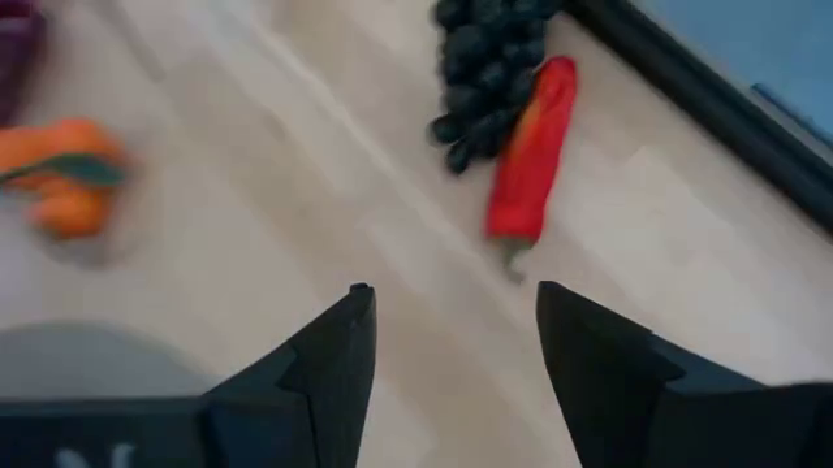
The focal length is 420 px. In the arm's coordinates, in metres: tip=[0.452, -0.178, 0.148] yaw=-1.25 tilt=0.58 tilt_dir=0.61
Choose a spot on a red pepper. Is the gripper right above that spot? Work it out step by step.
Red pepper: at (525, 177)
Where the gripper would land: (476, 312)
Error right in the picture ~ 0.029 m
Error up in the picture ~ 0.071 m
Picture right, in the arm's axes = (cos(yaw), sin(yaw)) = (cos(-1.25), sin(-1.25)) = (0.315, -0.949)
Picture up, in the arm's axes = (-sin(yaw), cos(yaw)) = (0.949, 0.315)
Move = error right * picture right + error up * picture up = 0.029 * (0.315, -0.949) + 0.071 * (0.949, 0.315) = (0.077, -0.005) m
Goal = tip + move = (0.452, -0.178) + (0.077, -0.005) = (0.529, -0.183) m
Length of the move = sqrt(0.077**2 + (-0.005)**2) = 0.077 m
Lined up (within 0.02 m)? 0.077 >= 0.02, so no
